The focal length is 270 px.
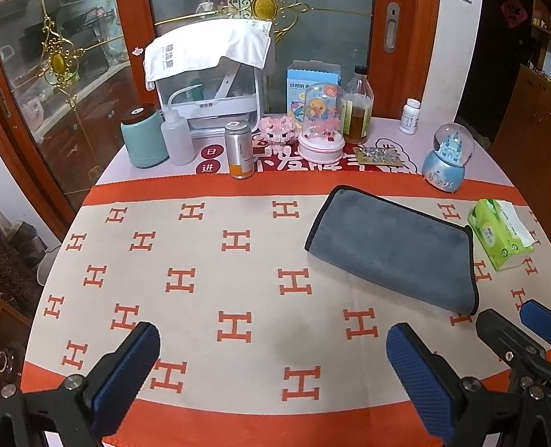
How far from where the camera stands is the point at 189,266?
412 mm

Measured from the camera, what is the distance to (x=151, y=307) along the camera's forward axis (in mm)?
362

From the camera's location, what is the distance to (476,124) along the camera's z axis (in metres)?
2.43

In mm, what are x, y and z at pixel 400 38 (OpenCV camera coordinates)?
(360, -549, 592)

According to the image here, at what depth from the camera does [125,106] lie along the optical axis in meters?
0.79

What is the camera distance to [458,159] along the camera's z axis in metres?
0.48

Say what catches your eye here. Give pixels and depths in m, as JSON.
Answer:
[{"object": "grey towel", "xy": [395, 250], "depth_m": 0.415}]

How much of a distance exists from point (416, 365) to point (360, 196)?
17.59 inches

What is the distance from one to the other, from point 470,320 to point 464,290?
5.2cm

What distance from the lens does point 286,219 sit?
1.559 ft

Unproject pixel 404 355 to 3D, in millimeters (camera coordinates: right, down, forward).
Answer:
(51, 51, 89)

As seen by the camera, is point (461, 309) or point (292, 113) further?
point (292, 113)

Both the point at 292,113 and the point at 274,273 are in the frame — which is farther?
the point at 292,113

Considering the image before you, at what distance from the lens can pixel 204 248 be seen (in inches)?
17.16

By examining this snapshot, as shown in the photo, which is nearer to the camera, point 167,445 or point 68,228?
point 167,445

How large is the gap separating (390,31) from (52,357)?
1.08 meters

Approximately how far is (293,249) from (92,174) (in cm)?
101.9

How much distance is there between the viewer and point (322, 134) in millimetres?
570
